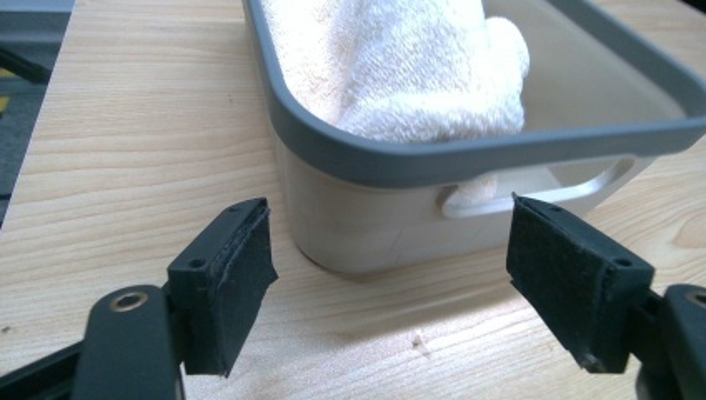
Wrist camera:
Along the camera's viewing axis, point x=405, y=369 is 0.151 m out.
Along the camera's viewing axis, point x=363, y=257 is 0.157 m out.
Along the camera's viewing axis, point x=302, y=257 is 0.176 m out.
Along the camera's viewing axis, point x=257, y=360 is 0.144 m out.
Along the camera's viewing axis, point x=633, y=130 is 0.128 m out.
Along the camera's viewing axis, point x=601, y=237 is 0.076 m out.
